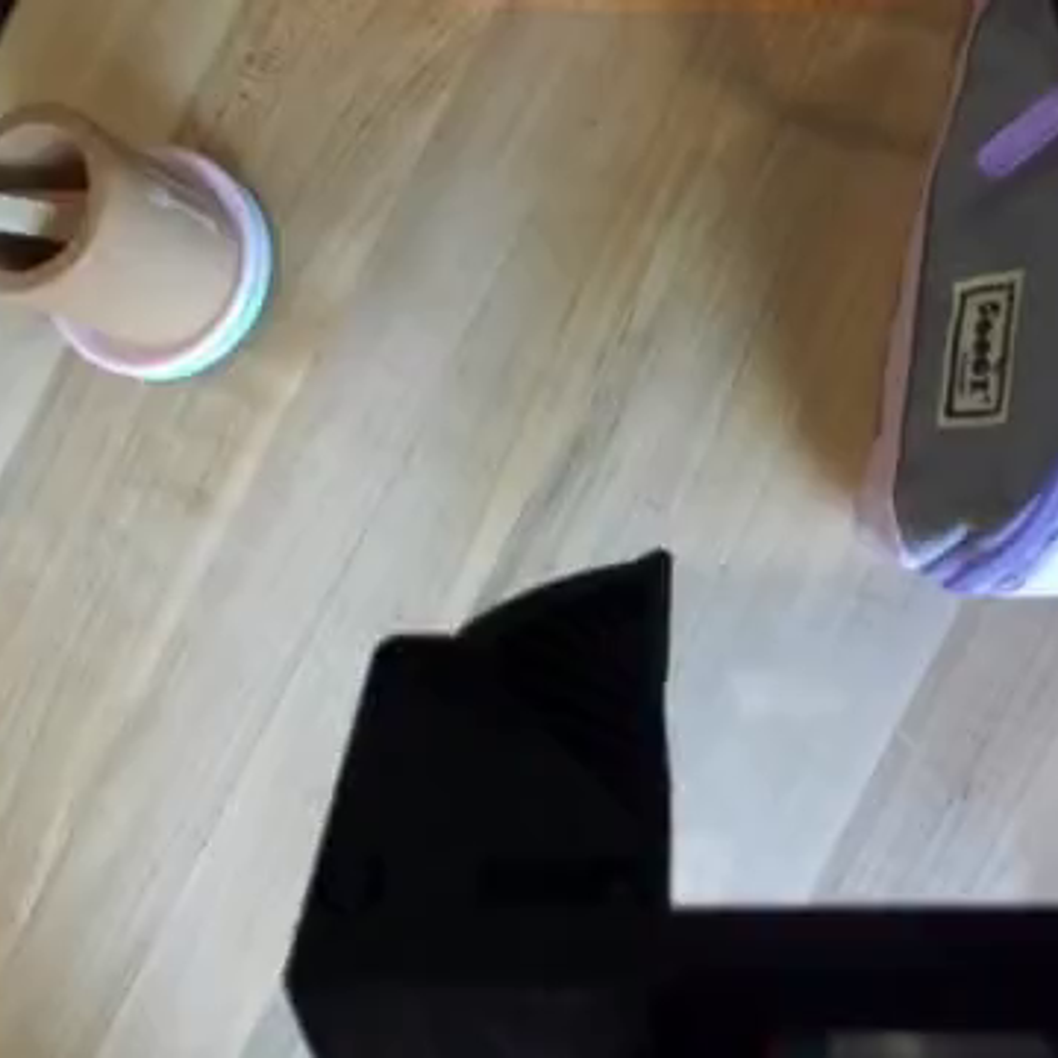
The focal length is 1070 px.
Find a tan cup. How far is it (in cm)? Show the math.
Location: (139, 280)
Endpoints: (47, 309), (143, 158)
Apparent size = sqrt((143 - 47)^2 + (309 - 158)^2) = 179 px
Actual size ≈ 5.3 cm
Distance from the camera = focal length * actual size / apparent size = 1070 * 5.3 / 179 = 31.7 cm
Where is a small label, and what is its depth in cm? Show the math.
Location: (974, 395)
Endpoints: (972, 425), (989, 279)
Apparent size = sqrt((989 - 972)^2 + (425 - 279)^2) = 147 px
Actual size ≈ 3.7 cm
Distance from the camera = focal length * actual size / apparent size = 1070 * 3.7 / 147 = 26.9 cm
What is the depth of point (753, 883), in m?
0.326
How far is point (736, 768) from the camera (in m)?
0.330
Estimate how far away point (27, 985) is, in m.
0.369
